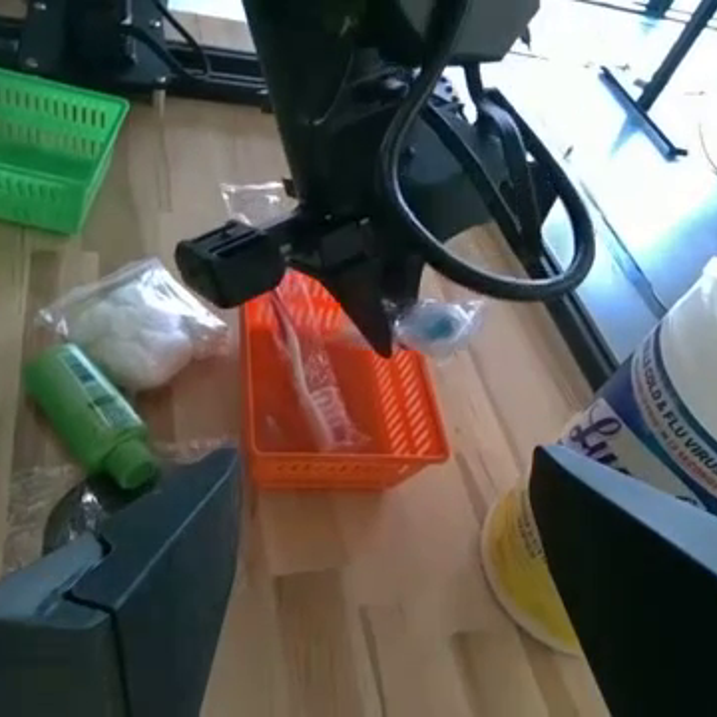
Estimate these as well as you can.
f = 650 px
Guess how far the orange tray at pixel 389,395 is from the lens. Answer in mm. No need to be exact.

420

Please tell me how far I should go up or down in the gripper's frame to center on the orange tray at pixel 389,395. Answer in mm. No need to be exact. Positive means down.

115

